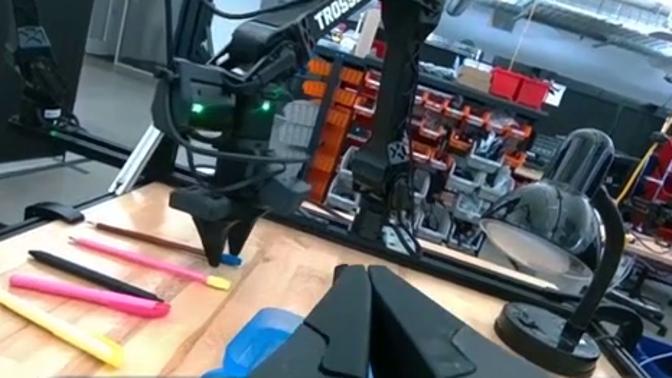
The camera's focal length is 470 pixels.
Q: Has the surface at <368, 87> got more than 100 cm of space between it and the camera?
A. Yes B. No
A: A. Yes
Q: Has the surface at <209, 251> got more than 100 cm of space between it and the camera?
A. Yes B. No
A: B. No
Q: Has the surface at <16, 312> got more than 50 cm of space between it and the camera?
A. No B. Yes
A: A. No
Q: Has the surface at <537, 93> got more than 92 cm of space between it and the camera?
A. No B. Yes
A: B. Yes
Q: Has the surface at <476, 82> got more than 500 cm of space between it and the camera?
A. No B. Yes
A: A. No
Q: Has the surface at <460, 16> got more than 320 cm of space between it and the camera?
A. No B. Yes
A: B. Yes
